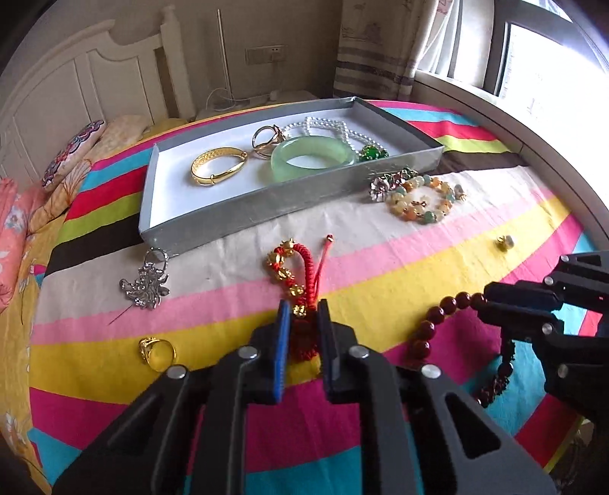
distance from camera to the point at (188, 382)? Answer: 6.3cm
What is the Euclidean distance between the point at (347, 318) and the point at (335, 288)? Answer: 2.1cm
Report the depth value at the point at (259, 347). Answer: 8.3cm
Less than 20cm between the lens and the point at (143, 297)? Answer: Yes
